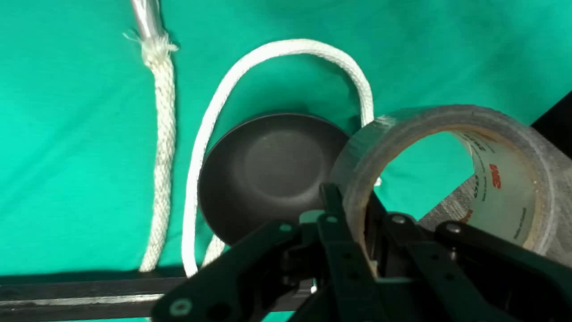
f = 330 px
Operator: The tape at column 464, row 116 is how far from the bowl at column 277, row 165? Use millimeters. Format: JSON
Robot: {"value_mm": 251}
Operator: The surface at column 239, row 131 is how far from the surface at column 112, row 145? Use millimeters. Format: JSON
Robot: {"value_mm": 155}
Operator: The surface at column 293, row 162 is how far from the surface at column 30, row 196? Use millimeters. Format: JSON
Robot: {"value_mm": 313}
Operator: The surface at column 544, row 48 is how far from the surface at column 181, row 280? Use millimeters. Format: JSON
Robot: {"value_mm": 504}
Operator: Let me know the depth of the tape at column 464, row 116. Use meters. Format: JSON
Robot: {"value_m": 0.144}
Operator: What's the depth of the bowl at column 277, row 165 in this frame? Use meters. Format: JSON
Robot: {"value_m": 0.377}
